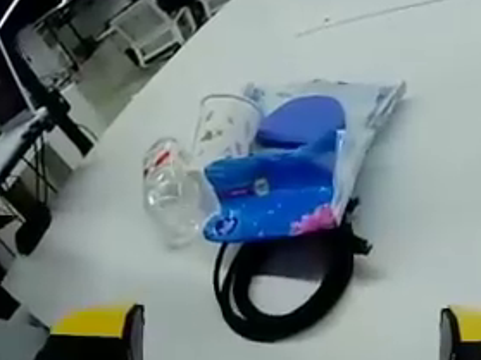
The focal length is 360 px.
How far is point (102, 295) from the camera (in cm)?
34.1
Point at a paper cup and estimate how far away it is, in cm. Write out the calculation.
Pixel: (230, 119)
Edge pixels: (197, 126), (253, 140)
Size in pixels = √((253 - 197)² + (140 - 126)²) = 58 px
Actual size ≈ 5.7 cm
Depth = focal length · actual size / size in pixels = 360 · 5.7 / 58 = 35.4 cm
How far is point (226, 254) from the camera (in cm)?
30.9
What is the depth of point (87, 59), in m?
4.799
